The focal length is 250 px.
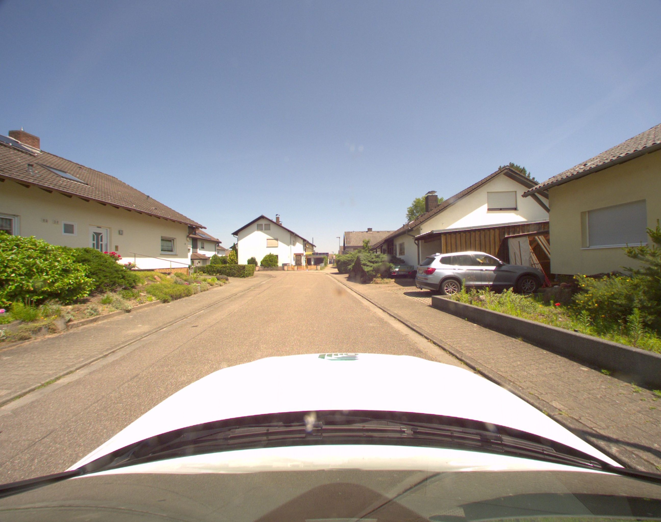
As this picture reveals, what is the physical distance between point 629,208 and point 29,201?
19381 mm

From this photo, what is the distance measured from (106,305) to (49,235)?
5.13 meters

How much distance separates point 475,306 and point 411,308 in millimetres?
2065

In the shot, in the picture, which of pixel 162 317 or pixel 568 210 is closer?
pixel 162 317

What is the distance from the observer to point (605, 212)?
25.0ft

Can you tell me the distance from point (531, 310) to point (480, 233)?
735 cm

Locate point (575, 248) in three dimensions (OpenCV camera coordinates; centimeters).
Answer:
(815, -36, 839)

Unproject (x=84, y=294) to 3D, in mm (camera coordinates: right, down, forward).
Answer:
(-7236, 1003, 7137)

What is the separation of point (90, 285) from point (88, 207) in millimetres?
5568

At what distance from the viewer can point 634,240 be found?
6761mm

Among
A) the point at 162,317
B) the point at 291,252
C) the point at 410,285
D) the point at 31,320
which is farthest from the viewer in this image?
the point at 291,252

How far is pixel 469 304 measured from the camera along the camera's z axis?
6.22 metres

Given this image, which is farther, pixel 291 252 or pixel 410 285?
pixel 291 252

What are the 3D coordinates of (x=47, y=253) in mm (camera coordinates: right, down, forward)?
(-7833, -164, 6734)

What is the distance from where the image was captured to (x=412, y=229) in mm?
15395

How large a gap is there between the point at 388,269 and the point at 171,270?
13.8 m

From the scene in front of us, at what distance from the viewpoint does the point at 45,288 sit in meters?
6.02

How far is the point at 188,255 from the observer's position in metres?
18.1

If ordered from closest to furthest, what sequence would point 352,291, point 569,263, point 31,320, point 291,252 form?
point 31,320 < point 569,263 < point 352,291 < point 291,252

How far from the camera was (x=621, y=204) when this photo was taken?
714cm

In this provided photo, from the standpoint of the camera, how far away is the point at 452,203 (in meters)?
15.2

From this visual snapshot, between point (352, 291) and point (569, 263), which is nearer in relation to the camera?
point (569, 263)

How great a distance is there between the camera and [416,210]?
69.3m
